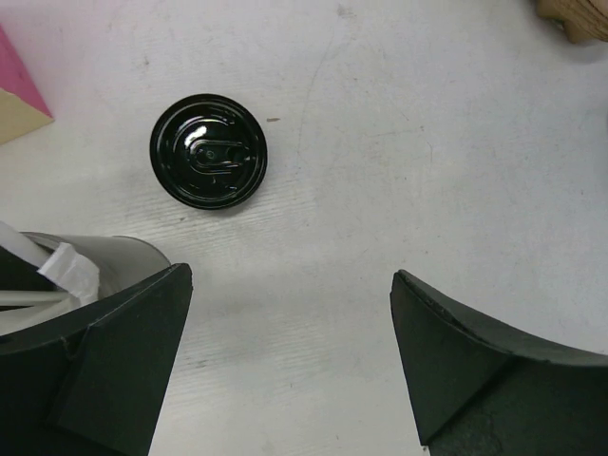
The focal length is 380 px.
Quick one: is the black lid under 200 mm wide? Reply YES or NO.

YES.

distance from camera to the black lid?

Around 299 mm.

